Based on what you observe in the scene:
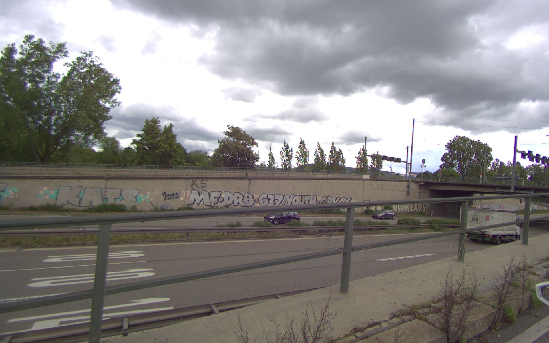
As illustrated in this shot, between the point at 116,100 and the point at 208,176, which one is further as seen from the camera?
the point at 116,100

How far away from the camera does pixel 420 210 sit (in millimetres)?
57660

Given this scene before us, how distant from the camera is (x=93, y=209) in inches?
1098

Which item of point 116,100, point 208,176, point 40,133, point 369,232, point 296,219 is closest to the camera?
point 296,219

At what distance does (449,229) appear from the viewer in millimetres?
31960

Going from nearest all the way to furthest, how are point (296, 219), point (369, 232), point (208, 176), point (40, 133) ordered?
point (296, 219)
point (369, 232)
point (208, 176)
point (40, 133)

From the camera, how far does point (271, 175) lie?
3886 cm

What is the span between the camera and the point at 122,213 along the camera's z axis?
27.1 m

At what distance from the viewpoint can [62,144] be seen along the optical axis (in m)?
41.2

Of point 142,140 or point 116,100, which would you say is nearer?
point 142,140

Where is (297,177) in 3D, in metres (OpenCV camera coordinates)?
(3.12, 0.52, 41.44)

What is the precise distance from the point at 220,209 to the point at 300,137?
26.8 metres

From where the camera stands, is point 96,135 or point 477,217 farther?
point 96,135

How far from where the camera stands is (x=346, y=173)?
183 feet

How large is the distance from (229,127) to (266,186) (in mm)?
13120

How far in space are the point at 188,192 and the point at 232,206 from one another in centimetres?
590

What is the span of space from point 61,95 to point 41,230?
2962cm

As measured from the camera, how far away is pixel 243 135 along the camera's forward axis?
46619 mm

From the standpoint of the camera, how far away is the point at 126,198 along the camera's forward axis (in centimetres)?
2968

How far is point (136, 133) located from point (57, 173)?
1380 centimetres

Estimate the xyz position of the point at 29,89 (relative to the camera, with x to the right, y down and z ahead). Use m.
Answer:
(-29.62, -9.75, 33.78)

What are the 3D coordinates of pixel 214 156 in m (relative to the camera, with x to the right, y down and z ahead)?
(-10.12, -2.69, 45.61)

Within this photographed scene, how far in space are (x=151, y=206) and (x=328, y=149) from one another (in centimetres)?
4765
